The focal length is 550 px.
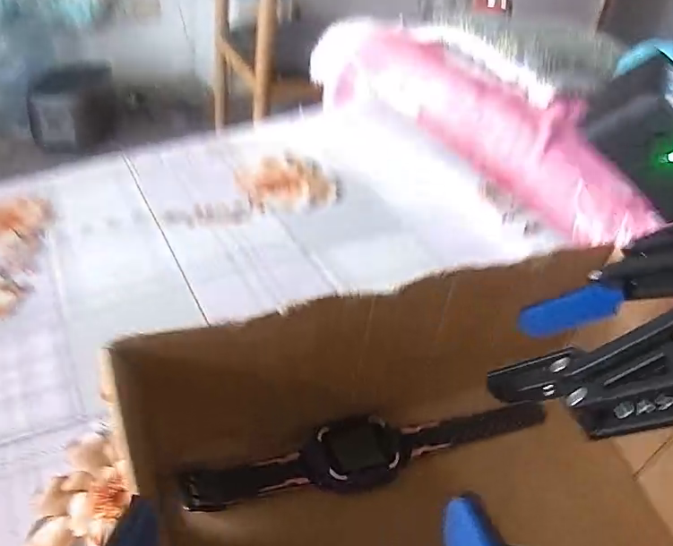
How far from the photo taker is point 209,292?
37.7 cm

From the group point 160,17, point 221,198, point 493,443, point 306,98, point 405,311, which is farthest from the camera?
point 160,17

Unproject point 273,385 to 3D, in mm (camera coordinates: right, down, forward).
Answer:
(-28, 51, 245)

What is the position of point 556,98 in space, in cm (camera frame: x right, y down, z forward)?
(31.2, -26.0, 72.0)

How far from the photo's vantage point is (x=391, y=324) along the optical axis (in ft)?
0.834

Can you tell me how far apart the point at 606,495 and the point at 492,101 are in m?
0.502

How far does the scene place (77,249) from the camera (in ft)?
1.311

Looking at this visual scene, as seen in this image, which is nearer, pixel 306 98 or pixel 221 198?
pixel 221 198

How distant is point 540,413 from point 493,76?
1.809 feet

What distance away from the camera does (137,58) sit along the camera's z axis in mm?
1798

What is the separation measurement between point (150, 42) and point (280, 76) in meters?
1.096

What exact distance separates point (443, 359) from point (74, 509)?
21.1cm

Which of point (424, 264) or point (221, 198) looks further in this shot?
point (221, 198)

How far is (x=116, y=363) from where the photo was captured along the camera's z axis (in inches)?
7.44

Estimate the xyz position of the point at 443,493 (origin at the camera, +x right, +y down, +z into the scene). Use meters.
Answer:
(0.058, 0.115, 0.272)

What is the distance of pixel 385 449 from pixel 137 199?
32.1 centimetres

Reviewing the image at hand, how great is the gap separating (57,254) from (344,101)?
409 mm

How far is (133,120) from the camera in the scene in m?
1.660

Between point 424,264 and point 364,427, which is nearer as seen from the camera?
point 364,427

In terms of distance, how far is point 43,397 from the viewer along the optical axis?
11.27 inches

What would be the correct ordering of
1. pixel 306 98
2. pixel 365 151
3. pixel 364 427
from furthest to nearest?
pixel 306 98
pixel 365 151
pixel 364 427

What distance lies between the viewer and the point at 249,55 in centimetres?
113.1

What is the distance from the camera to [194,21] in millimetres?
1817
